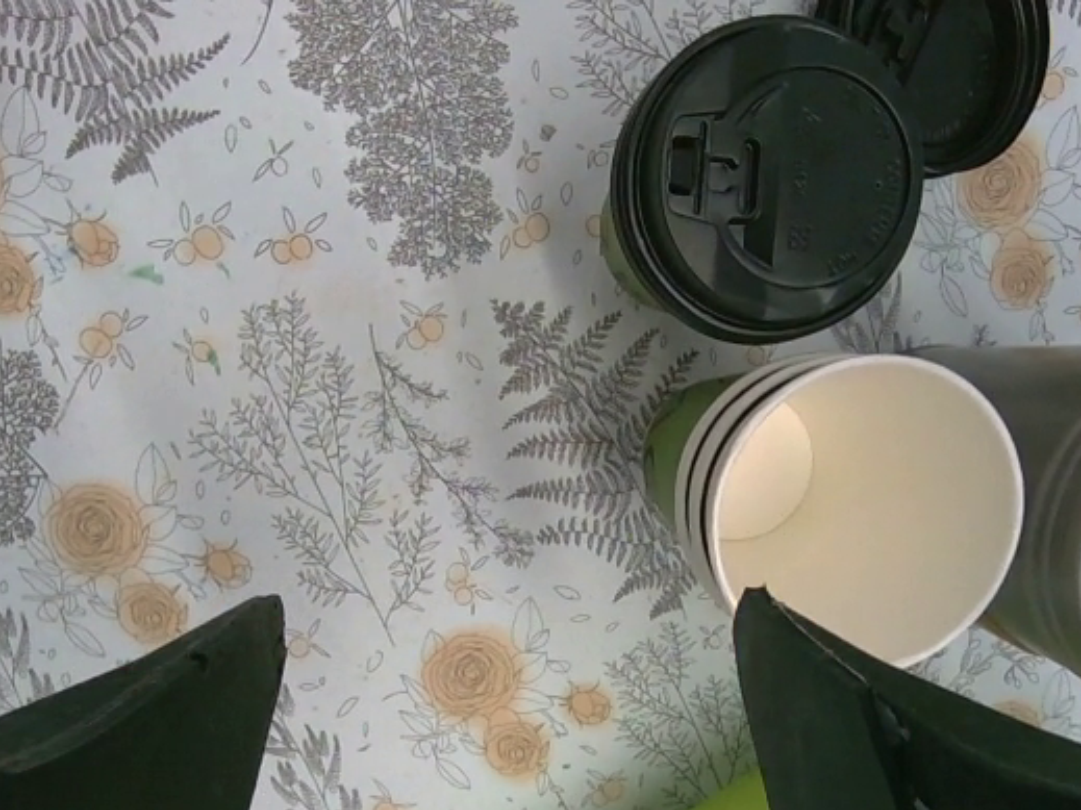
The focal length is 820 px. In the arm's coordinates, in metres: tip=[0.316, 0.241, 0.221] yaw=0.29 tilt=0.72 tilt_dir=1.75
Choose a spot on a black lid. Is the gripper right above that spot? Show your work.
Black lid: at (769, 171)
Spot straight below the gripper: (468, 478)
Offset right in the image: about 0.080 m
Offset up in the image: about 0.099 m
Image right, in the arm's axes = (cos(yaw), sin(yaw)) = (cos(0.29), sin(0.29)) = (0.958, 0.286)
Image up, in the arm's axes = (-sin(yaw), cos(yaw)) = (-0.286, 0.958)
Move = offset right * image right + offset up * image up = 0.080 * (0.958, 0.286) + 0.099 * (-0.286, 0.958) = (0.048, 0.118) m
Target = tip + move = (0.316, 0.241) + (0.048, 0.118) = (0.364, 0.359) m
Length of the move = sqrt(0.048^2 + 0.118^2) = 0.127 m
Lined up (within 0.02 m)? 0.127 >= 0.02, so no
